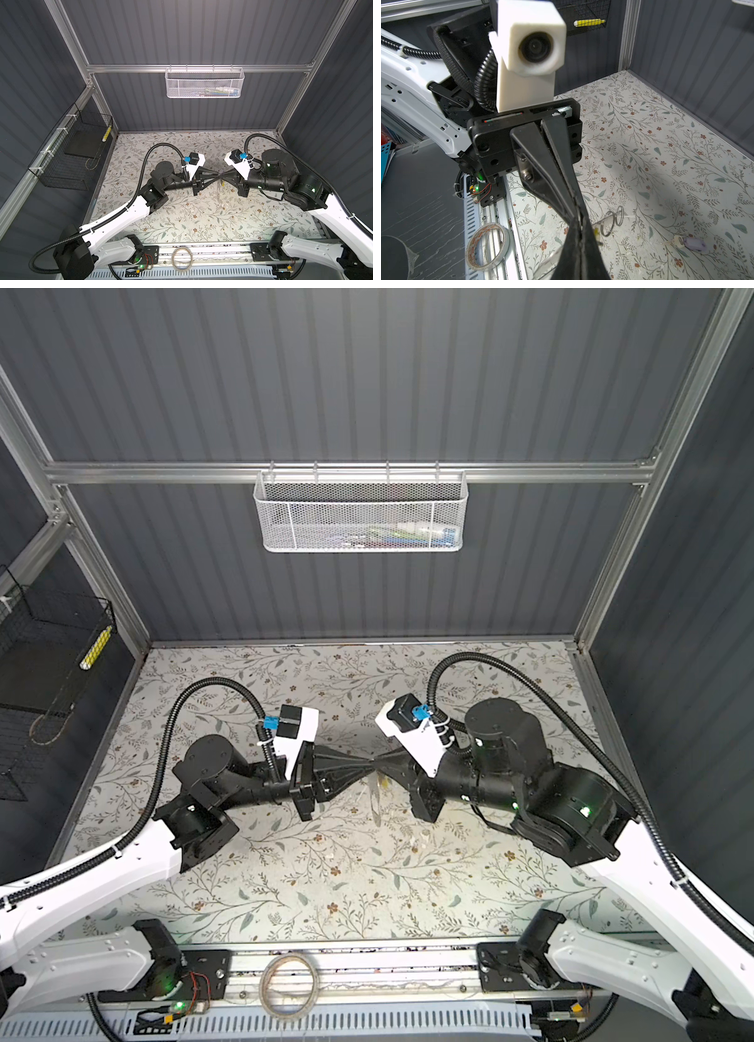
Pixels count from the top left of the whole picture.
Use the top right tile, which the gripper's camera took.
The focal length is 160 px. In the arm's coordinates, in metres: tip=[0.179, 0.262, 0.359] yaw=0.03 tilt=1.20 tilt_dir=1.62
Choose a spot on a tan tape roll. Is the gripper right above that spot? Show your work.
Tan tape roll: at (487, 246)
Where the gripper would land: (590, 273)
Offset right in the picture: about -0.257 m
Offset up in the picture: about 0.048 m
Picture right, in the arm's axes = (cos(yaw), sin(yaw)) = (cos(0.03), sin(0.03)) = (1.000, 0.030)
Picture up, in the arm's axes = (-sin(yaw), cos(yaw)) = (-0.030, 1.000)
Move = offset right * picture right + offset up * picture up = -0.257 * (1.000, 0.030) + 0.048 * (-0.030, 1.000) = (-0.258, 0.040) m
New position = tip + move = (0.179, 0.262) + (-0.258, 0.040) = (-0.079, 0.302) m
Distance to move = sqrt((-0.258)^2 + 0.040^2) = 0.261 m
Lined up (within 0.02 m)? 0.261 >= 0.02, so no
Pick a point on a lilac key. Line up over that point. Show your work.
Lilac key: at (692, 243)
Where the gripper would land: (590, 273)
Offset right in the picture: about 0.243 m
Offset up in the picture: about 0.052 m
Picture right, in the arm's axes = (cos(yaw), sin(yaw)) = (cos(0.03), sin(0.03)) = (1.000, 0.030)
Picture up, in the arm's axes = (-sin(yaw), cos(yaw)) = (-0.030, 1.000)
Move = offset right * picture right + offset up * picture up = 0.243 * (1.000, 0.030) + 0.052 * (-0.030, 1.000) = (0.241, 0.059) m
New position = tip + move = (0.179, 0.262) + (0.241, 0.059) = (0.420, 0.321) m
Distance to move = sqrt(0.241^2 + 0.059^2) = 0.248 m
Lined up already (within 0.02 m)? 0.248 >= 0.02, so no
